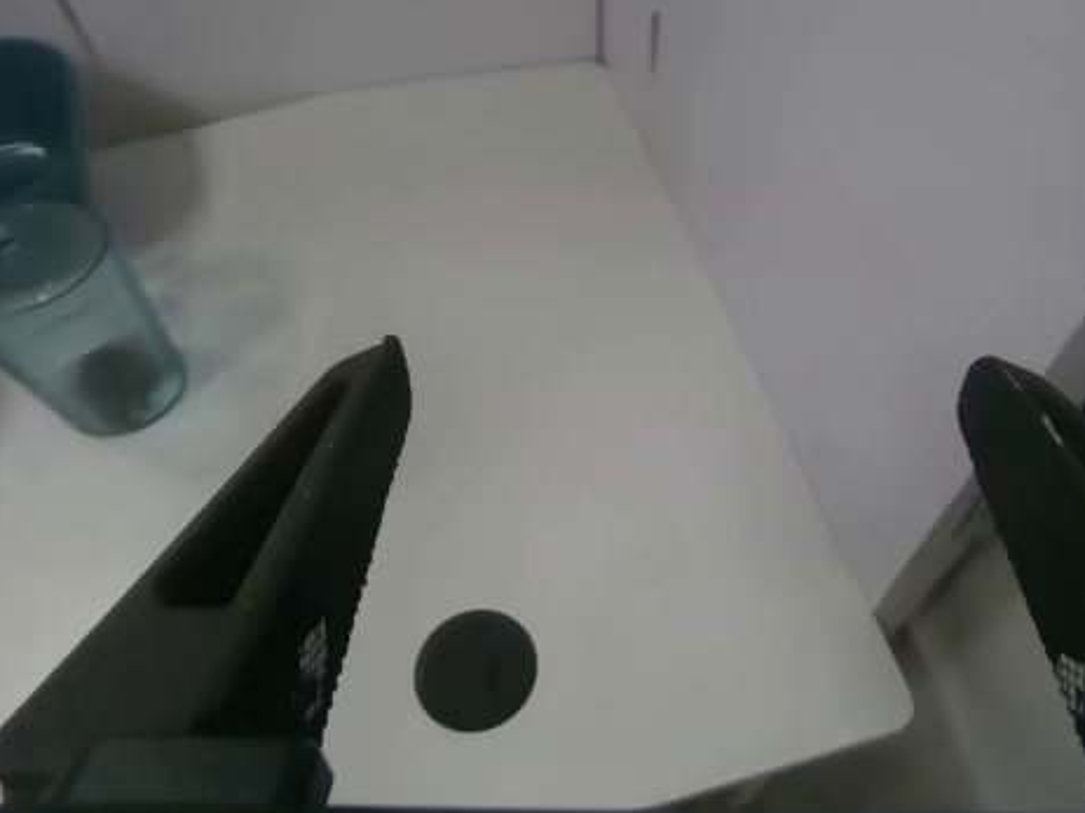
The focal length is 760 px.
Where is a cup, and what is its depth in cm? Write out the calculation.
Location: (57, 312)
Opposite edges: (14, 375), (113, 254)
Span in pixels = sqrt((113 - 14)^2 + (375 - 254)^2) = 156 px
Actual span: about 7.7 cm
Depth = focal length * actual span / span in pixels = 760 * 7.7 / 156 = 37.5 cm
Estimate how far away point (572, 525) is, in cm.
41.7
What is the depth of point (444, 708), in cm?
35.9
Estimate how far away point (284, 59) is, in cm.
59.7
